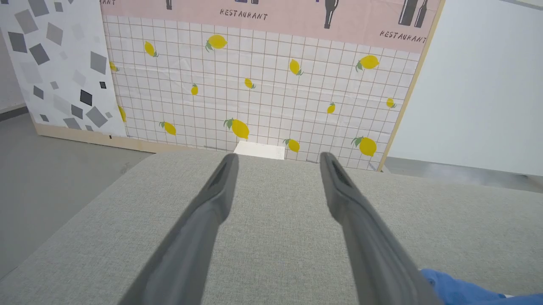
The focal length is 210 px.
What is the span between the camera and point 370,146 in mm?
948

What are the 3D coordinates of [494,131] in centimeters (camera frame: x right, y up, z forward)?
(119.7, 6.4, 104.7)

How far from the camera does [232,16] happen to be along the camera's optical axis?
761 mm

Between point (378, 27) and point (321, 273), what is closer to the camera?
point (321, 273)

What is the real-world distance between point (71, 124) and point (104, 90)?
1.087 ft

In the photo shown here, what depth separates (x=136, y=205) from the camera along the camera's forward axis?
0.31 m

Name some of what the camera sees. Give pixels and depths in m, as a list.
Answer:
- garment (462, 290): 0.191 m

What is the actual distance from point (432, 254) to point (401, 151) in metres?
1.02

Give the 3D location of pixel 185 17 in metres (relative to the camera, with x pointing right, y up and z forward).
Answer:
(-0.321, 0.483, 0.774)

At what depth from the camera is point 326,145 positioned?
3.161ft

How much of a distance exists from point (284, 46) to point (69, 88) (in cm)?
103.1

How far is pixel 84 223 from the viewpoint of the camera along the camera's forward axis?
277 millimetres

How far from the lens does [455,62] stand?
921 millimetres

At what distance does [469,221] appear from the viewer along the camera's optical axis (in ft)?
1.07

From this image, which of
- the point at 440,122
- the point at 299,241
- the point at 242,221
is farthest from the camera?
the point at 440,122

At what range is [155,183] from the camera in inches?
14.31

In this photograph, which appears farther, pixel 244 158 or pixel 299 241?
pixel 244 158

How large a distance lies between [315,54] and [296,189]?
2.050ft
